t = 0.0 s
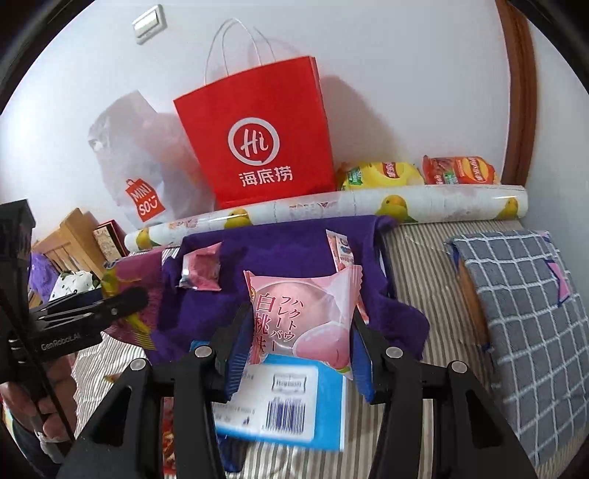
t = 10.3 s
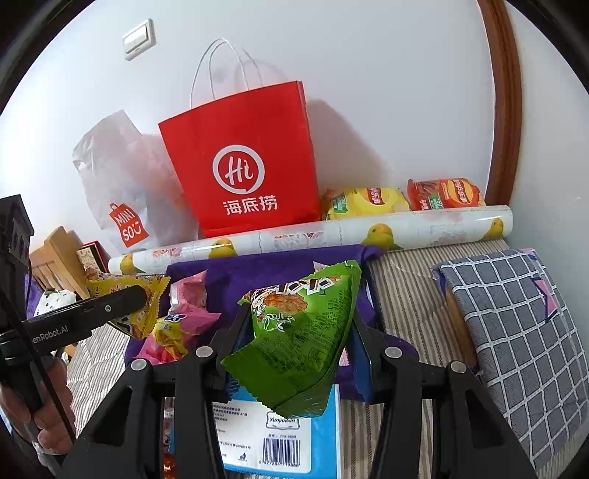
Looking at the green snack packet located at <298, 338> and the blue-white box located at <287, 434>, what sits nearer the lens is the green snack packet.
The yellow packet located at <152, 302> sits 16 cm from the camera.
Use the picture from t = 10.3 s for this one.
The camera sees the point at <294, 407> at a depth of 8 cm.
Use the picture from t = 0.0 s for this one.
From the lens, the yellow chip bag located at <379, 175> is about 38 cm away.
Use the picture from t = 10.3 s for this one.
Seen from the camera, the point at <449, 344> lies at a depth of 22 cm.
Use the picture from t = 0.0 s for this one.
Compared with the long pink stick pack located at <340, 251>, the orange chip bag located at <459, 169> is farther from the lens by 7 cm.
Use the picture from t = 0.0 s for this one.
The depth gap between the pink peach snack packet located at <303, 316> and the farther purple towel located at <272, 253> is 25 cm.
